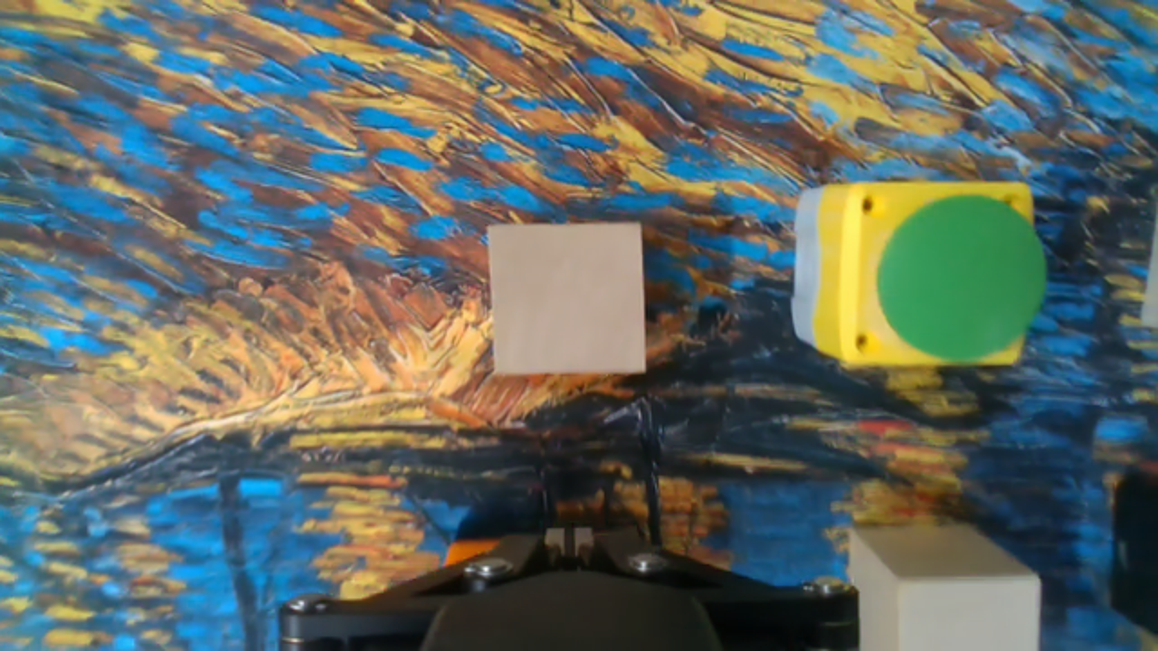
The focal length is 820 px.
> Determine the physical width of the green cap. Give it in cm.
roughly 6.0 cm
